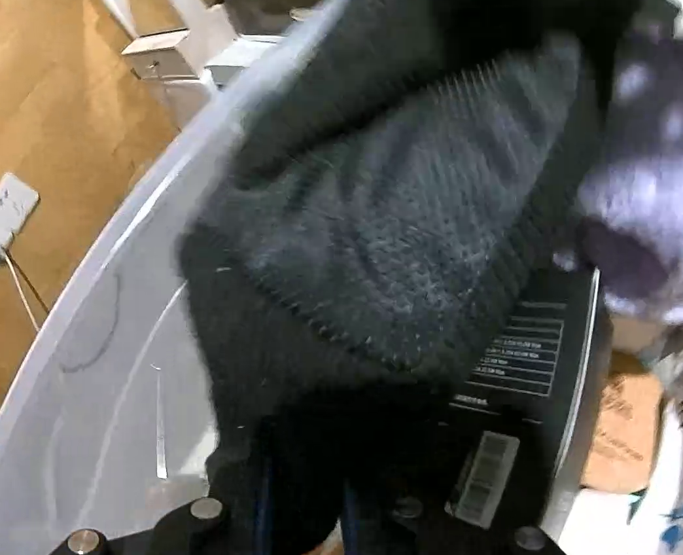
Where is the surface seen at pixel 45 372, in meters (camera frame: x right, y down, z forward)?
(-0.102, 0.030, 0.109)

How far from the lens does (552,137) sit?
8.0 cm

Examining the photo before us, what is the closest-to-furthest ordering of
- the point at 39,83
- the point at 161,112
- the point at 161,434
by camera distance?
the point at 161,434 < the point at 39,83 < the point at 161,112

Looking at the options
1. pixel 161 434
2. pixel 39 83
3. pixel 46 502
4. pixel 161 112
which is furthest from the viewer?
pixel 161 112

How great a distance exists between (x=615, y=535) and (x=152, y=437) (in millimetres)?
193

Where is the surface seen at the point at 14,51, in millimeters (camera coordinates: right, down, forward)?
(-515, -406, 418)

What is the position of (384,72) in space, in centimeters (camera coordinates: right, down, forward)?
(1.2, -5.5, 9.7)

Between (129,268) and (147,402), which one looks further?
(147,402)

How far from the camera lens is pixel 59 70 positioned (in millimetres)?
507

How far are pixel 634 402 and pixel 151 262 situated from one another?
0.222 metres

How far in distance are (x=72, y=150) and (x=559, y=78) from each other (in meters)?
0.775

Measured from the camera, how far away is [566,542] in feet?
0.345

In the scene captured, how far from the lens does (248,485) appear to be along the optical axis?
7.6 cm

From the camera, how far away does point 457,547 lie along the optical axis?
0.058 metres

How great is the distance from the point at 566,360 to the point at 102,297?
0.499 feet

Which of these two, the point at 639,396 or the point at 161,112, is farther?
the point at 161,112

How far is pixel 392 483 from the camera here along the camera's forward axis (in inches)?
3.17

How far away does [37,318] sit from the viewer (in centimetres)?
64.0

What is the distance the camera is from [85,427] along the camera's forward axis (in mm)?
125

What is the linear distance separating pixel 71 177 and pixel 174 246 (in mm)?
677

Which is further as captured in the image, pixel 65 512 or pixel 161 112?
pixel 161 112

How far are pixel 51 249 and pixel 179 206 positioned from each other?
0.702 metres

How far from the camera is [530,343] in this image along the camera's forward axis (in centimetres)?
11.6
